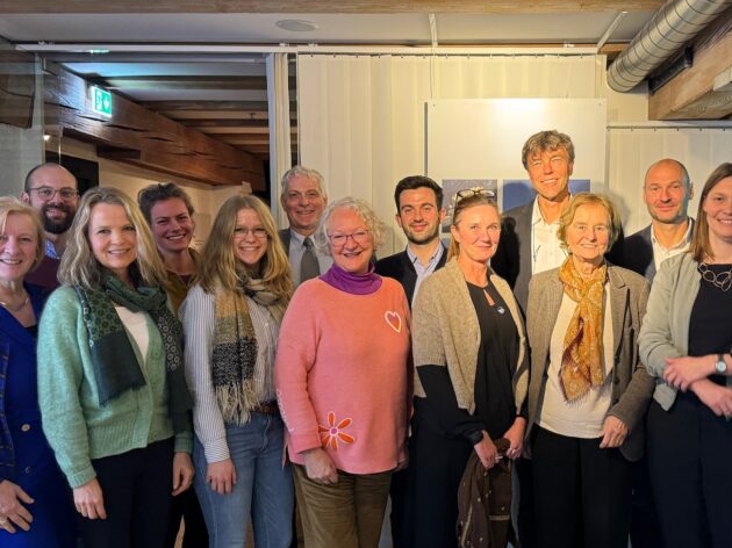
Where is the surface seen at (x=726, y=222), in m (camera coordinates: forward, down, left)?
(2.23, -0.17, -1.16)

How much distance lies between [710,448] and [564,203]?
43.3 inches

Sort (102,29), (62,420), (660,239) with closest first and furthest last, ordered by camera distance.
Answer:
1. (62,420)
2. (660,239)
3. (102,29)

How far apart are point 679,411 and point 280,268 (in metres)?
1.43

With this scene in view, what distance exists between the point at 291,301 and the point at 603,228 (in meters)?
1.08

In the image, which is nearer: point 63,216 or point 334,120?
point 63,216

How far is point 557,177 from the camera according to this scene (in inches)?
111

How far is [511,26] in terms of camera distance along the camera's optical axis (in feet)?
12.1

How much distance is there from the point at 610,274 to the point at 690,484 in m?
0.75

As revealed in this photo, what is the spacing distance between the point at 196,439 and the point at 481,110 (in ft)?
7.71

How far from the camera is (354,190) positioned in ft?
13.8

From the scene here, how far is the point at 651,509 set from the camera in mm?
2767

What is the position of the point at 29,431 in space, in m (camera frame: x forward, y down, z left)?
(2.33, 0.48, 1.01)

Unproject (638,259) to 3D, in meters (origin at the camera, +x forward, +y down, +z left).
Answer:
(2.92, -0.06, -1.13)

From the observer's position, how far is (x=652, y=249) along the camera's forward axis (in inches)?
114

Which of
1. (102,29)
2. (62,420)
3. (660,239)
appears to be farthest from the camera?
(102,29)

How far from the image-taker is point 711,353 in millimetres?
2257

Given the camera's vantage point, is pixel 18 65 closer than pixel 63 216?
No

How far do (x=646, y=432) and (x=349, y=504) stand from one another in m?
1.04

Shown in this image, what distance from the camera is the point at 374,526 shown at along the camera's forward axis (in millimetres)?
2449

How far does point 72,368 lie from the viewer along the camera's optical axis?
2210mm

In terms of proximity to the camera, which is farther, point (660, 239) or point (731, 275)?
point (660, 239)

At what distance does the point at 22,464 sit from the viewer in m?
2.30
